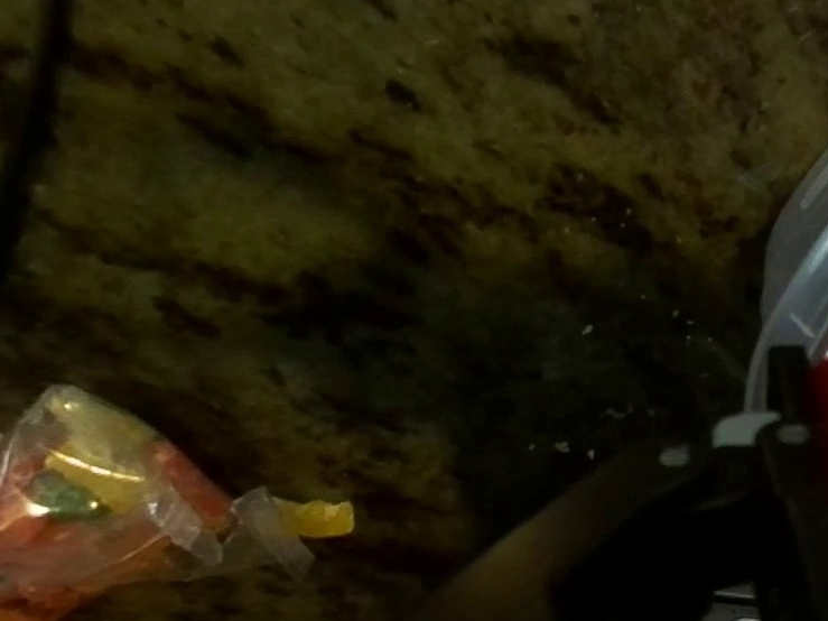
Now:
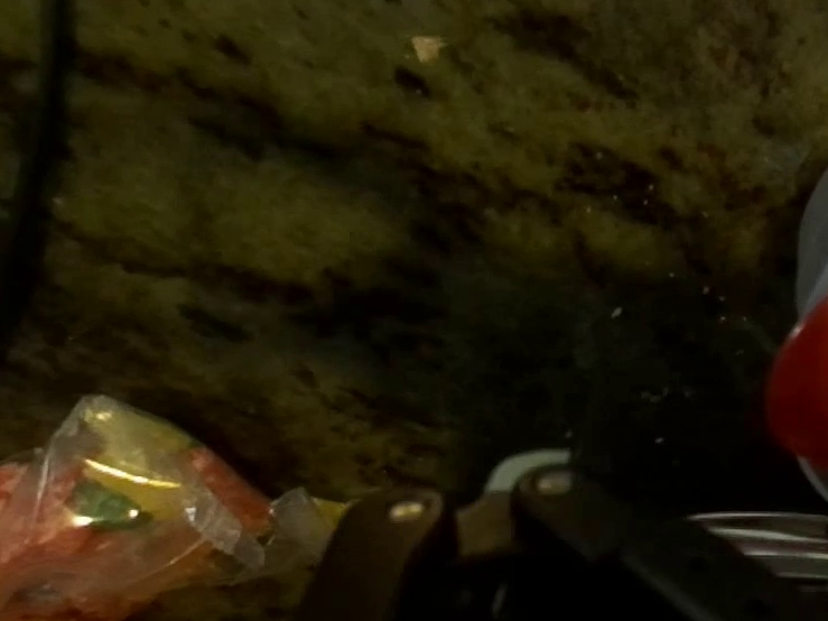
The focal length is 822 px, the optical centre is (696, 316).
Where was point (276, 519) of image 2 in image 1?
[236, 517]
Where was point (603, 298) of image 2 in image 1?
[575, 315]
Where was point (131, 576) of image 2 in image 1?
[85, 567]
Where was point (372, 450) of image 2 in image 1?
[336, 452]
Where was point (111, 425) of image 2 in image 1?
[78, 416]
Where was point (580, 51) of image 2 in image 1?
[569, 76]
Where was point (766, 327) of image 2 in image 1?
[732, 351]
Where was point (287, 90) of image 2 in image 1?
[278, 95]
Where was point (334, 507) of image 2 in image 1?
[294, 507]
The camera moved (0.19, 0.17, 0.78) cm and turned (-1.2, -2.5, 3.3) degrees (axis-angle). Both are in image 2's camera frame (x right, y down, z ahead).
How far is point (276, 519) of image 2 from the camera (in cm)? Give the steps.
Match in image 1: (236, 517)
Lens distortion: small
With the camera's turn undone = (236, 517) rotated by (1.2, 2.5, -3.3) degrees = (296, 519)
Disparity in x = 296 - 276 = 20 px
Pixels from centre = 296 - 696 = -400 px
Depth = (focal length × move right - pixels from centre × move ahead) / disparity = (822 × 0.19 - (-400) × 0.78) / 20 = (156.18 - (-312)) / 20 = 468.18 / 20 = 23.4 cm
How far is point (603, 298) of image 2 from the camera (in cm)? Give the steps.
Match in image 1: (575, 315)
Lens distortion: small
With the camera's turn undone = (575, 315) rotated by (1.2, 2.5, -3.3) degrees = (611, 304)
Disparity in x = 611 - 603 = 8 px, too small to triangulate
Estimated depth ≈ 26.3 cm
